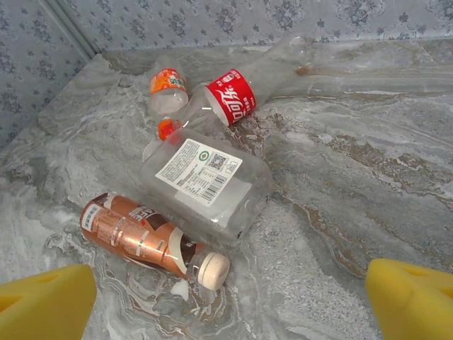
(1) Consider the orange bottle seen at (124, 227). Is the white label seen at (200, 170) to its right or its left in the image?
Solution: Right
(2) is the orange bottle narrow enough for a gripper opening of 20 mm? Write 1 for yes and 0 for no.
Solution: 0
(3) In the image, does the white label appear up or down from the orange bottle?
Solution: Up
